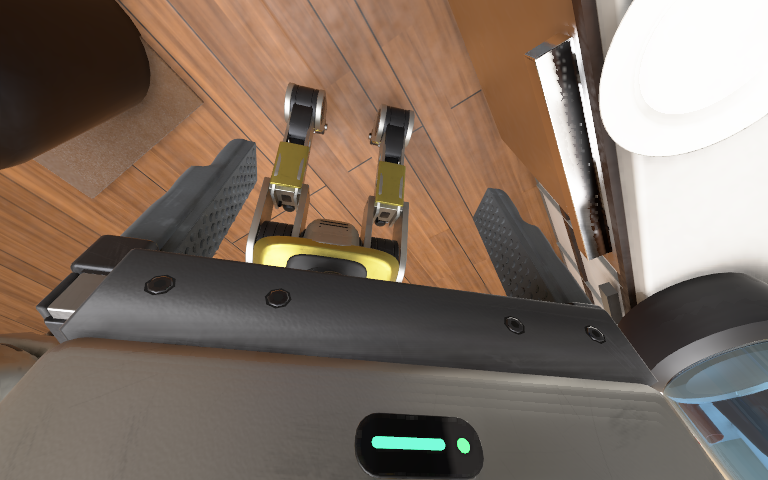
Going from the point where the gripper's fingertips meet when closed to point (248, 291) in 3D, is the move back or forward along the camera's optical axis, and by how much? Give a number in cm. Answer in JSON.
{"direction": "back", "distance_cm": 9.2}

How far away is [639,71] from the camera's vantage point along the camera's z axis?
0.33 m

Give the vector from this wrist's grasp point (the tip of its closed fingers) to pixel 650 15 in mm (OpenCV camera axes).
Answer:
(257, -185, 139)

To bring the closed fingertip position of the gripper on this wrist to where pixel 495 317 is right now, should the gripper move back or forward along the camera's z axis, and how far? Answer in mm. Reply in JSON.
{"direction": "back", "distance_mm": 82}

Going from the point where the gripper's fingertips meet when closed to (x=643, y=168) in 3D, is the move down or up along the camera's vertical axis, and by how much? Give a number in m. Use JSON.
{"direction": "up", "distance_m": 0.069}

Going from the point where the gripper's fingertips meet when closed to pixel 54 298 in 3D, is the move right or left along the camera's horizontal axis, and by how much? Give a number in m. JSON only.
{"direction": "left", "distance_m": 0.060}

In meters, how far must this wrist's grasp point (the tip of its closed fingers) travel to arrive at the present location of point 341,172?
1.31

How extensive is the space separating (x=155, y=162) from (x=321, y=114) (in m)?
1.03

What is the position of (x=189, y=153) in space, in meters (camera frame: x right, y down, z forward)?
(-0.848, -0.377, 1.331)

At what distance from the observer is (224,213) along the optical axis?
4.24 inches

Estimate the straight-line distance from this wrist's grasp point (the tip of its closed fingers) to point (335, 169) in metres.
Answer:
1.31

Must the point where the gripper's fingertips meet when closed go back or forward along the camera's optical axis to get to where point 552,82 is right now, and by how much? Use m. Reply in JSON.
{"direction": "forward", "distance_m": 0.288}

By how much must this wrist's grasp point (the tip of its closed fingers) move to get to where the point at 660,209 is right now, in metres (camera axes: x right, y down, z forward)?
(0.417, -0.018, 0.306)

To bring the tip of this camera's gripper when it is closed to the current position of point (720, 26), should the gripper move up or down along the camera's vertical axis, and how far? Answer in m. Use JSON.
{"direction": "up", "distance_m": 0.187}

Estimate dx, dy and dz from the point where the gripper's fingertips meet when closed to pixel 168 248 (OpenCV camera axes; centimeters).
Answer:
(-5.1, 3.0, -7.1)

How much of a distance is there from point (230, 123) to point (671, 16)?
134.9 centimetres

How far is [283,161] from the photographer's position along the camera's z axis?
69.5 centimetres

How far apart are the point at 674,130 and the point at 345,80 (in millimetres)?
1061

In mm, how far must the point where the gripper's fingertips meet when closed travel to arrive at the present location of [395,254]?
533

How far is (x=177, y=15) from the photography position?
1.03 m
